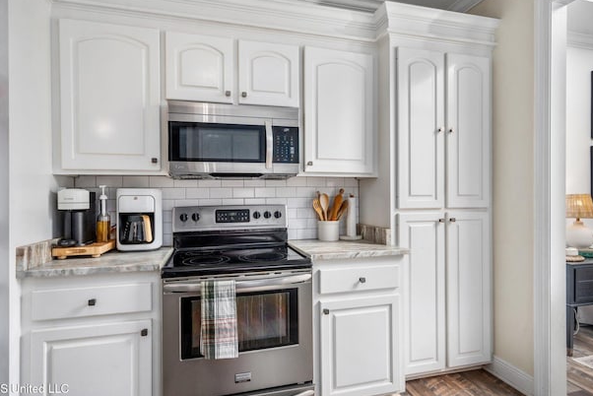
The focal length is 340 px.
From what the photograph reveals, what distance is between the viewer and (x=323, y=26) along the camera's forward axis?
2.11m

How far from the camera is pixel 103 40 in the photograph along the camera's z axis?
1802 millimetres

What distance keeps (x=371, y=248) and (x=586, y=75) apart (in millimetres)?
2770

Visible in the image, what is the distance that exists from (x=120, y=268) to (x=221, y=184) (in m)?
0.88

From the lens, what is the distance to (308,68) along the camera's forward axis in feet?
6.86

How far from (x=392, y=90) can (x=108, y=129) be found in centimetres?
165

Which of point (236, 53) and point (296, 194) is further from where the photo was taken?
point (296, 194)

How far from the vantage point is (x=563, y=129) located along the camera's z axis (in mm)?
1943

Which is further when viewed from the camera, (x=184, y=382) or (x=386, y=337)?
(x=386, y=337)

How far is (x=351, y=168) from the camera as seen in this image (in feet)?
7.15

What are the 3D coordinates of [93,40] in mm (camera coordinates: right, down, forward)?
(-1068, -826, 1791)

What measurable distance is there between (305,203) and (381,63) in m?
1.05

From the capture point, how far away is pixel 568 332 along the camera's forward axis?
2.53 meters

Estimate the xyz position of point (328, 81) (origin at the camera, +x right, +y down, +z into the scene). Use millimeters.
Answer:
(201, -730, 2127)

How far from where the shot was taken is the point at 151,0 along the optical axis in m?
1.85

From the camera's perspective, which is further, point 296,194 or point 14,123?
point 296,194

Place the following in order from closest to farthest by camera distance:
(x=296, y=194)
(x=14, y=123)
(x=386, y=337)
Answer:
1. (x=14, y=123)
2. (x=386, y=337)
3. (x=296, y=194)

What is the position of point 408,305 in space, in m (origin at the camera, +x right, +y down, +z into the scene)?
(0.68, 0.66, 2.08)

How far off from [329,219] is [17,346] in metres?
1.78

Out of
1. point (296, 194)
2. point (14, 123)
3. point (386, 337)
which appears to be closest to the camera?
point (14, 123)

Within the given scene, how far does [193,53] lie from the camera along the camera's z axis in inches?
75.7

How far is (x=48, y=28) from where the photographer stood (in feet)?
5.70

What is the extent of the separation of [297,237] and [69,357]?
1.43 m
